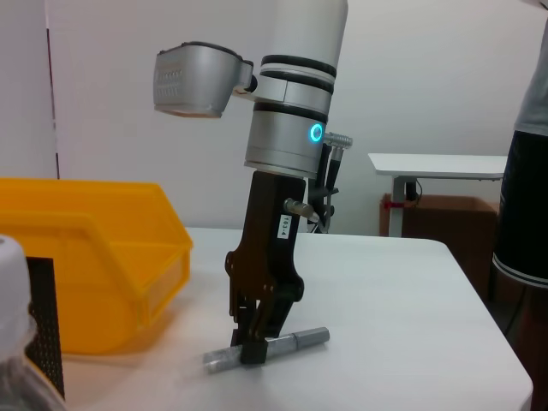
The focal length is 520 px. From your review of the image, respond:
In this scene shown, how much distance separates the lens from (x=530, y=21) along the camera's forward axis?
8.201 ft

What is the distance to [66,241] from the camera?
0.39 m

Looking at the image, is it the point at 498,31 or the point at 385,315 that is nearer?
the point at 385,315

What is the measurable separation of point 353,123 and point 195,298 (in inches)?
90.17

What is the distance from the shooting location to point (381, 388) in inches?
15.00

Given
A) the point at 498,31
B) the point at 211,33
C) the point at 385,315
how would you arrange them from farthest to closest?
1. the point at 498,31
2. the point at 211,33
3. the point at 385,315

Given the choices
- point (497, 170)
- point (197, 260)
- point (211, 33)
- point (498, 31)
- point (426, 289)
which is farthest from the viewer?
point (498, 31)

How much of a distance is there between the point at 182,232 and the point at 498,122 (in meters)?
2.48

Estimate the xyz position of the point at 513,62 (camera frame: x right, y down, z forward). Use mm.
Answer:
(1186, -707, 2551)

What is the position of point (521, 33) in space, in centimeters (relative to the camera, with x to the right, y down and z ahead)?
(120.8, -83.4, 251.7)

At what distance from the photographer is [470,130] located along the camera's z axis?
2.65 meters

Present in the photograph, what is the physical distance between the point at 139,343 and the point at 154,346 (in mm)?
14

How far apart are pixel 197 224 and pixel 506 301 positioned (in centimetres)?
191.7

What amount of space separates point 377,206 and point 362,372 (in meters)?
2.44

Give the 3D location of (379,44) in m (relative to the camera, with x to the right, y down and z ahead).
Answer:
(0.553, -0.810, 2.605)

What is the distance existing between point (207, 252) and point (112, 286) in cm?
30.6

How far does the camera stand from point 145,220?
1.689 ft

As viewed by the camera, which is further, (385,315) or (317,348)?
(385,315)

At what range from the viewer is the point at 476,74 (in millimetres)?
2583

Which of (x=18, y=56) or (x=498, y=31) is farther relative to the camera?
(x=498, y=31)

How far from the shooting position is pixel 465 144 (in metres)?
2.66

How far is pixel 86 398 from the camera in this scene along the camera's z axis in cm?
36.5

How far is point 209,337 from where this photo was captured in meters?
0.46
